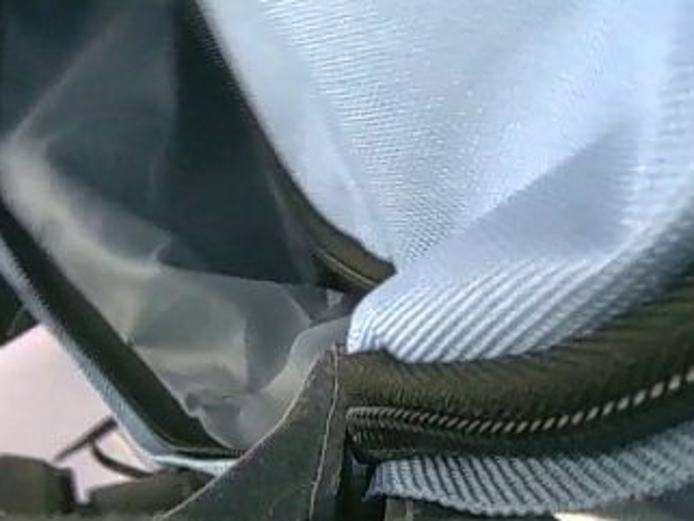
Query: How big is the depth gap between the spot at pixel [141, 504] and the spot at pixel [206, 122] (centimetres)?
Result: 22.3 cm
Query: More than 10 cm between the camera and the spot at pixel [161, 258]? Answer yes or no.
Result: Yes
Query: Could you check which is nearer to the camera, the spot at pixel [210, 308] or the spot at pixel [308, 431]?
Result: The spot at pixel [308, 431]
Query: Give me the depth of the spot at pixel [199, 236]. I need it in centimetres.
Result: 24.1 cm
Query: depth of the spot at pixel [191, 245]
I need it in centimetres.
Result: 24.0 cm
